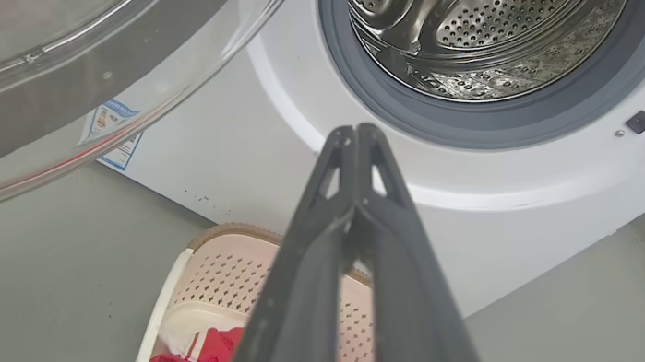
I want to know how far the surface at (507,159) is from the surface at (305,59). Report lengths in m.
about 0.26 meters
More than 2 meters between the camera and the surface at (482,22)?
nope
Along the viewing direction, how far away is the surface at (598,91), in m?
about 0.43 meters
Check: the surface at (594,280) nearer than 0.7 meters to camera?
nope
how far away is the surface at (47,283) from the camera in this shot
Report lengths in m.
about 0.54 meters
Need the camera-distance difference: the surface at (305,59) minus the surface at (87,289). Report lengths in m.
about -0.08 meters
